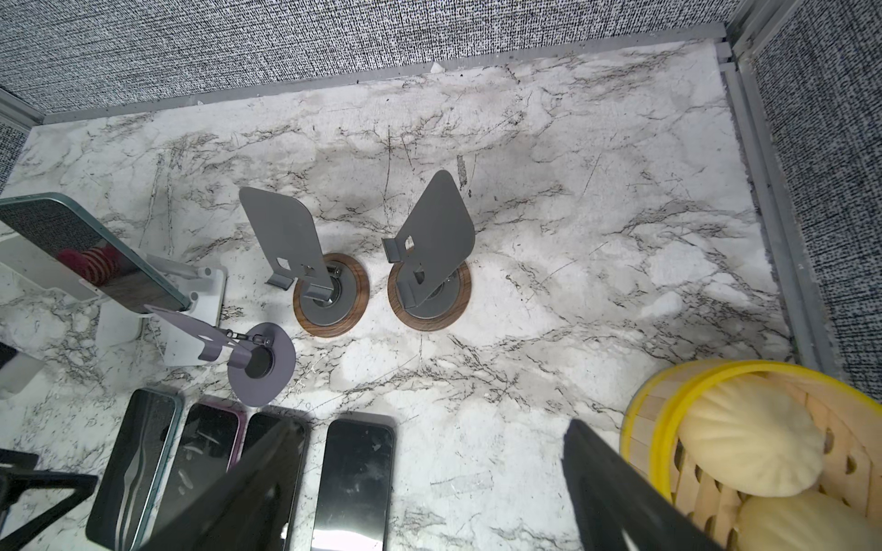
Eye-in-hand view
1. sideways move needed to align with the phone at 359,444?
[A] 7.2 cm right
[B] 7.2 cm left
B
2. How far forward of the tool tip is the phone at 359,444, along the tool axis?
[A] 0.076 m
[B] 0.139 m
B
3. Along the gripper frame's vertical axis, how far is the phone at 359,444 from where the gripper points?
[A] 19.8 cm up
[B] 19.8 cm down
B
